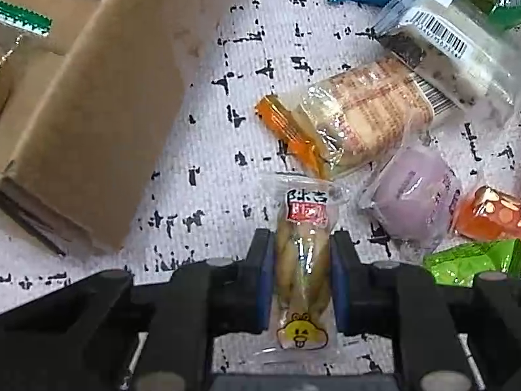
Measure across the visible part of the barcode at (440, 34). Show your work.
True size ~ 2.9 cm
Endpoints: (413, 13), (465, 53)
Size in the image = sqrt((465 - 413)**2 + (53 - 13)**2) = 66 px
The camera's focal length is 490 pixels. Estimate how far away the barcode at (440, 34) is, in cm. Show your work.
Depth = focal length * true size / size in the image = 490 * 2.9 / 66 = 21.5 cm
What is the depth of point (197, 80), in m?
0.22
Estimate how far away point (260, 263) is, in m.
0.11
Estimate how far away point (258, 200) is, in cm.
20.2
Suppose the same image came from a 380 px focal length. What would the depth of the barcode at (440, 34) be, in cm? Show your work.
Depth = focal length * true size / size in the image = 380 * 2.9 / 66 = 16.7 cm
